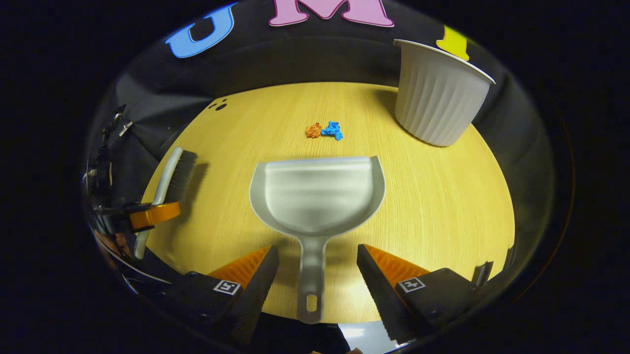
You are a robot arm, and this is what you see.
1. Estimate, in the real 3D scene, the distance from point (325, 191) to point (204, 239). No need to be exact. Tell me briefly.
Approximately 24 centimetres.
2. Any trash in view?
Yes
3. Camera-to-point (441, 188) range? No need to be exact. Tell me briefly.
Around 21 centimetres.
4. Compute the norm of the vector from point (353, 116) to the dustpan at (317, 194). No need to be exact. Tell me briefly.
24 centimetres
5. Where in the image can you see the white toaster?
There isn't a white toaster in this view.
